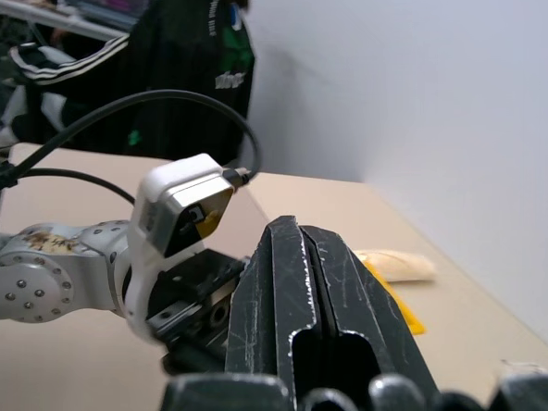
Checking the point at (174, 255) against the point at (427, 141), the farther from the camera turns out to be the point at (427, 141).
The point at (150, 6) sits 92.6 cm from the camera.
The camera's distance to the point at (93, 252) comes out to 25.0 cm.
